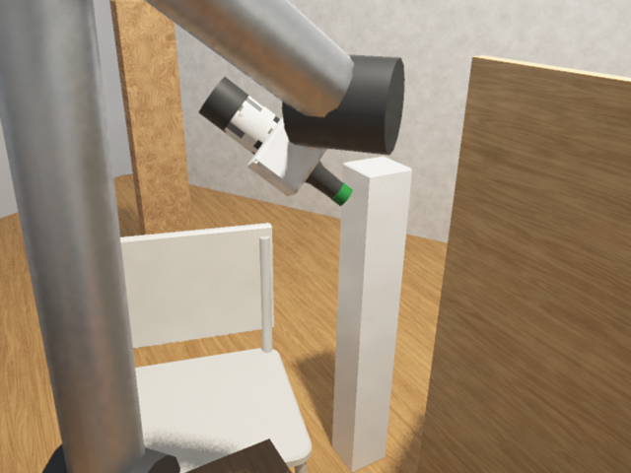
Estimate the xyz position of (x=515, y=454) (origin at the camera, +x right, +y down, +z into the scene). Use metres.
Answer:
(0.275, 0.300, 0.743)

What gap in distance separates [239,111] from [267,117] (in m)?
0.039

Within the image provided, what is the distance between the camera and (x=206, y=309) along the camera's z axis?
144.1 centimetres

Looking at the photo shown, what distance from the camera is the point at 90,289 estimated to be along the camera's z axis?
0.377 m

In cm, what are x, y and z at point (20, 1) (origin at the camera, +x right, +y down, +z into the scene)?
(-16.5, -13.1, 30.1)

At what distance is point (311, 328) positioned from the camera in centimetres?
244.8

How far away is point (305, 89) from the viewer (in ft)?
1.393

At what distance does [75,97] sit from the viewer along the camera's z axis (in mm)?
331

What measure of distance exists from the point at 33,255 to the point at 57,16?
0.512 ft

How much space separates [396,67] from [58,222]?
0.937 ft

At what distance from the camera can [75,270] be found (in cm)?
36.7

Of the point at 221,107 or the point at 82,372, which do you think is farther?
the point at 221,107

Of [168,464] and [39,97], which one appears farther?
[168,464]

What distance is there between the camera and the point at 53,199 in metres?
0.346

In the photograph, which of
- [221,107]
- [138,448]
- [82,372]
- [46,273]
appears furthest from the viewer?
[221,107]

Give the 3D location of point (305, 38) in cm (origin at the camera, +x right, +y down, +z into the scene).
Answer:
(-0.8, -14.8, 40.5)

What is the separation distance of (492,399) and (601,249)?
0.964 feet

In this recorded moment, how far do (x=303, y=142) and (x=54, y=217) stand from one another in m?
0.218

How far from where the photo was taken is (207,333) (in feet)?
4.829

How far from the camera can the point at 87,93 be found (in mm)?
338

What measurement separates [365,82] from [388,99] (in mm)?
23

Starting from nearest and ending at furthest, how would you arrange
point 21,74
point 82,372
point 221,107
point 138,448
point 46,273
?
1. point 21,74
2. point 46,273
3. point 82,372
4. point 138,448
5. point 221,107

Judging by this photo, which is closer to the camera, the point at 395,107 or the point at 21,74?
the point at 21,74
